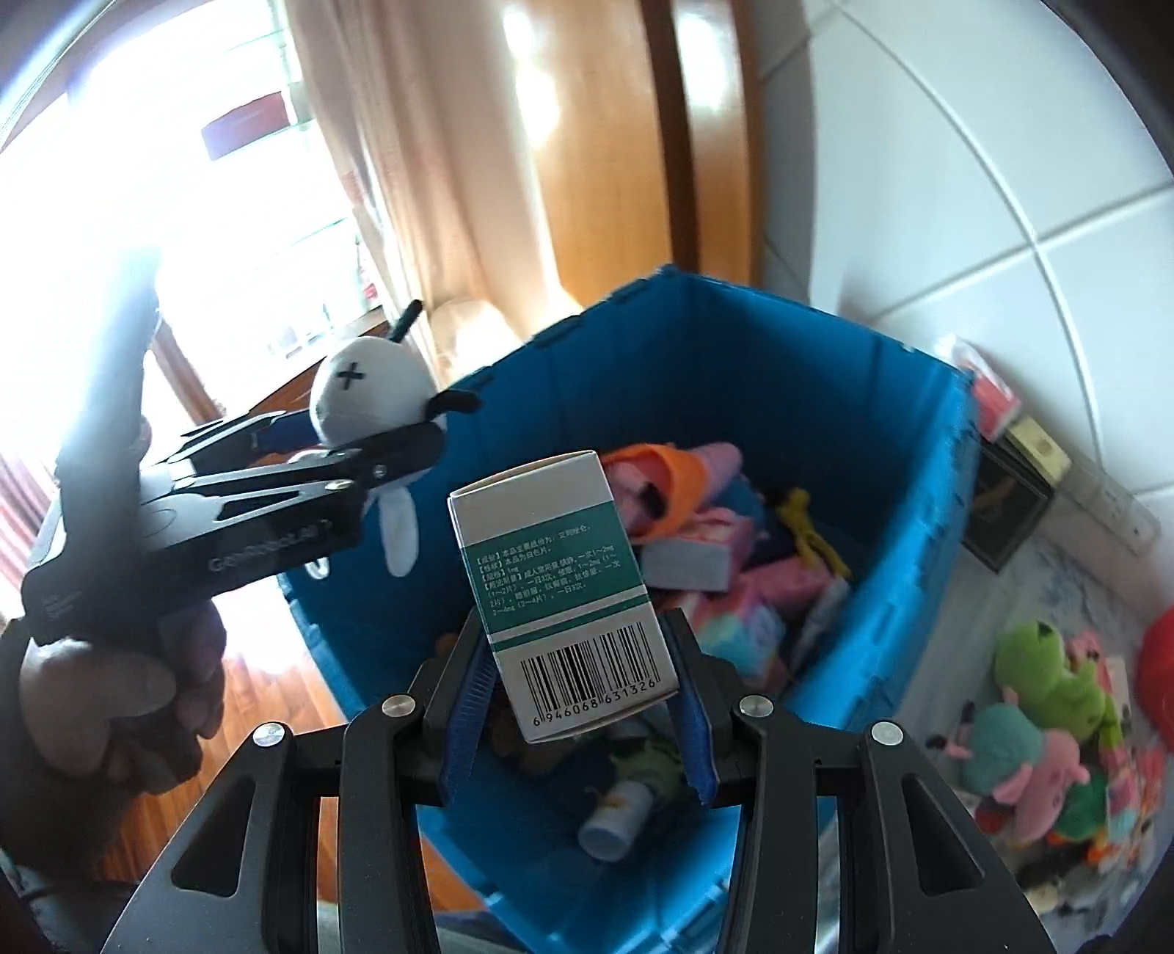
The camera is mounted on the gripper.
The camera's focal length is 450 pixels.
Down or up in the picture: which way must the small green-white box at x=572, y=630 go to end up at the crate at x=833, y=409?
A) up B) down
A
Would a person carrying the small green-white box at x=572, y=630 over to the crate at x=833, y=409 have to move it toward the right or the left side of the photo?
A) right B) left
A
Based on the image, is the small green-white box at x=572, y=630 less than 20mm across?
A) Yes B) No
B
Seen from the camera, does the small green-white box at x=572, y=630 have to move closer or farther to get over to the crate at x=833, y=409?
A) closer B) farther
B
